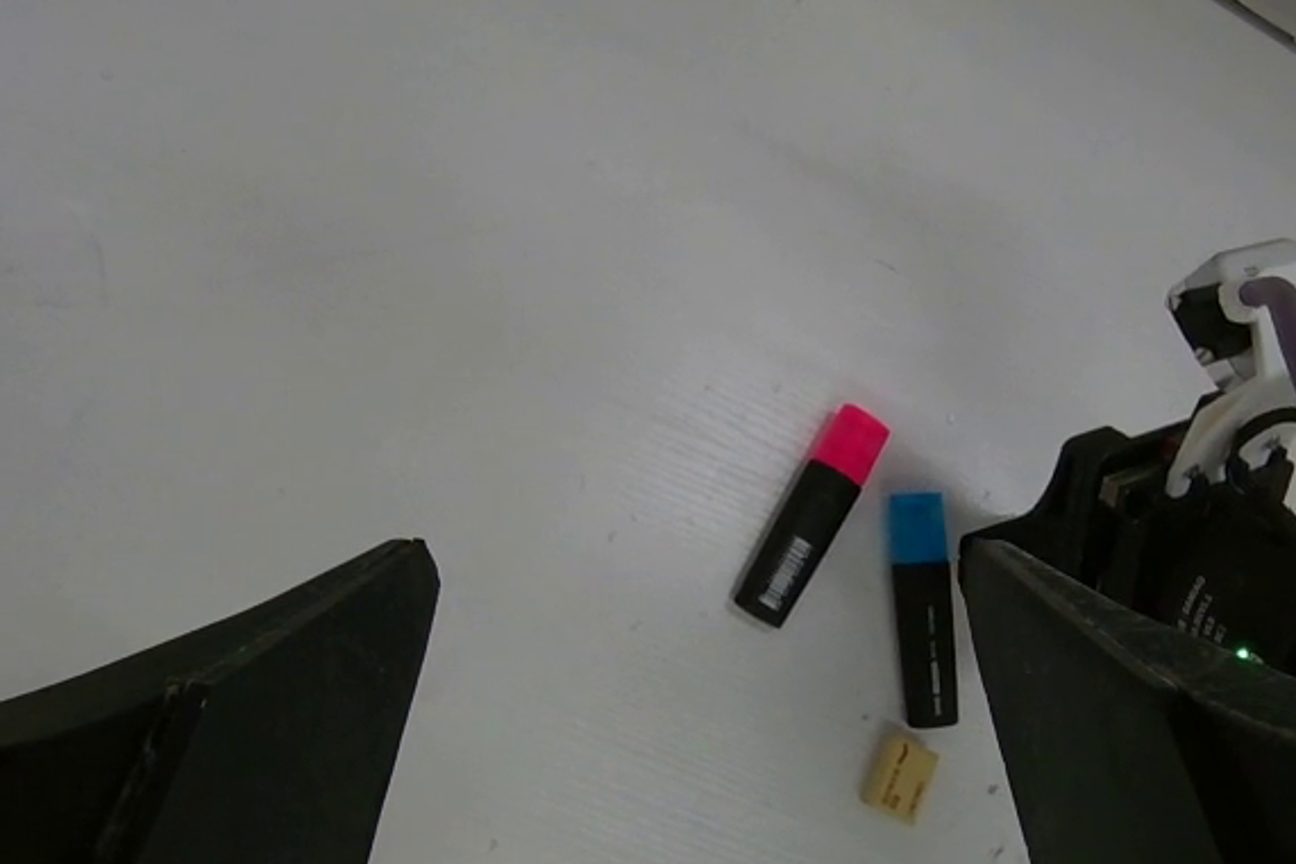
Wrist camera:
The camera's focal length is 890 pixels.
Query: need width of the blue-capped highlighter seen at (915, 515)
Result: ~25mm
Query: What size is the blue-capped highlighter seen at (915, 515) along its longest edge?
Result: ~102mm
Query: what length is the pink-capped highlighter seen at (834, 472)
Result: ~104mm
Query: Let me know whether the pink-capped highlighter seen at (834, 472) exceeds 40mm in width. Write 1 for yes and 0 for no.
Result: 0
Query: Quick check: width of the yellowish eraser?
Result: ~25mm
